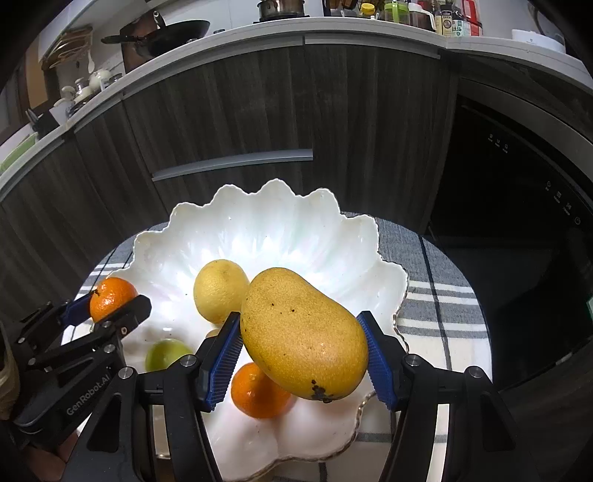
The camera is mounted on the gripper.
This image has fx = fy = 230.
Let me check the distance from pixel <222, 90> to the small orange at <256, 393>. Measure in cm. 66.5 cm
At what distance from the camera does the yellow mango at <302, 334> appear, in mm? 88 mm
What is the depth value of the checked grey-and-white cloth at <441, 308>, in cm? 20.4 cm
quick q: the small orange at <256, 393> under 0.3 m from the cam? yep
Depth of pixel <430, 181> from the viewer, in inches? 25.0 in
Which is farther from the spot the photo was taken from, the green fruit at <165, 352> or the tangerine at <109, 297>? the green fruit
